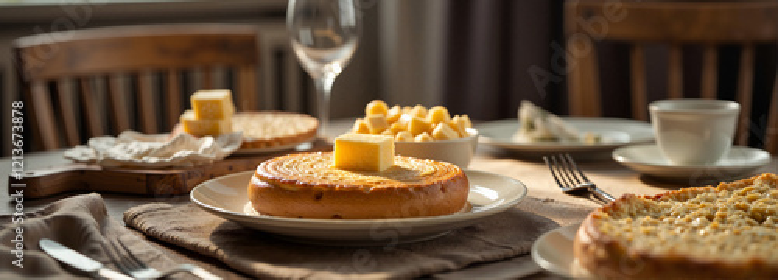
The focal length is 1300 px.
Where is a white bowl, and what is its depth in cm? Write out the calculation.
Position in the image: (442, 150)
Edge pixels: (396, 150), (475, 148)
Span in the image = sqrt((475 - 396)**2 + (150 - 148)**2) = 79 px
Actual span ~ 8.0 cm
Distance from the camera = focal length * actual span / span in the image = 1300 * 8.0 / 79 = 131.6 cm
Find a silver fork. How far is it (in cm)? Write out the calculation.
Position in the image: (573, 176)
Edge pixels: (543, 157), (610, 201)
Span in the image = sqrt((610 - 543)**2 + (201 - 157)**2) = 80 px
Actual span ~ 8.3 cm
Distance from the camera = focal length * actual span / span in the image = 1300 * 8.3 / 80 = 134.9 cm
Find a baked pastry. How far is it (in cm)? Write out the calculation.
Position in the image: (357, 189)
Edge pixels: (249, 187), (469, 190)
Span in the image = sqrt((469 - 249)**2 + (190 - 187)**2) = 220 px
Actual span ~ 18.3 cm
Distance from the camera = focal length * actual span / span in the image = 1300 * 18.3 / 220 = 108.1 cm
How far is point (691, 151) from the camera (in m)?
1.375
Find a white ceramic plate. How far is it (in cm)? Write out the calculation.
Position in the image: (358, 229)
Edge pixels: (196, 204), (526, 192)
Span in the image = sqrt((526 - 196)**2 + (204 - 192)**2) = 330 px
Actual span ~ 27.1 cm
Distance from the camera = focal length * actual span / span in the image = 1300 * 27.1 / 330 = 106.8 cm
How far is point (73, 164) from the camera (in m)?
1.360
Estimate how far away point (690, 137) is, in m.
1.372
